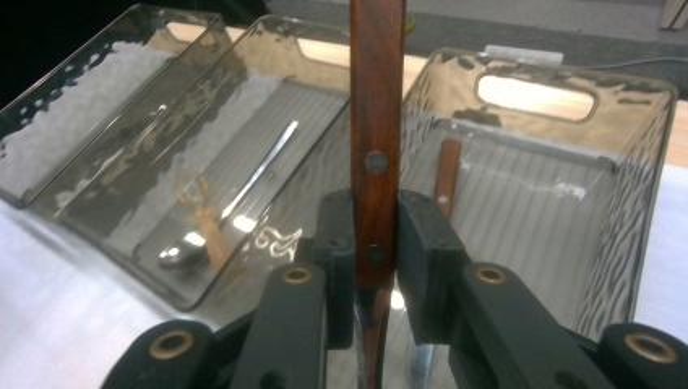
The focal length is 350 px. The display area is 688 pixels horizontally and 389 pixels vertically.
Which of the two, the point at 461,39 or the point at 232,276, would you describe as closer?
the point at 232,276

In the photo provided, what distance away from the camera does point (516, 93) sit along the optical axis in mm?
275

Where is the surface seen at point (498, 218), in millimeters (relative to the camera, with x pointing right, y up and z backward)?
(120, -18, -272)

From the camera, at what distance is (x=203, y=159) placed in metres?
0.36

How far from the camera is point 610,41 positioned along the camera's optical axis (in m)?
1.25

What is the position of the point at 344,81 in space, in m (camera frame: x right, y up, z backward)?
(0.001, 0.121, -0.375)

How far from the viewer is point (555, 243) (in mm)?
254

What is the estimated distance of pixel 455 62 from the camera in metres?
0.28

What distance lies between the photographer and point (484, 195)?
285mm

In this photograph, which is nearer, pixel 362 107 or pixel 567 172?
pixel 362 107

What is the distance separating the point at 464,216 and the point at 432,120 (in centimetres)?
9.9

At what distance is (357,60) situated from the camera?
79 mm

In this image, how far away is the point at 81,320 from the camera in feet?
0.98

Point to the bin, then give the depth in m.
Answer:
[641,201], 0.190 m

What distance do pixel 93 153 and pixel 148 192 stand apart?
0.179ft

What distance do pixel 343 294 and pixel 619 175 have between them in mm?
280

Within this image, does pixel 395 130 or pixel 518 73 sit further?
pixel 518 73

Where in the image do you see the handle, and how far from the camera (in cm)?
(375,122), 8.3 cm
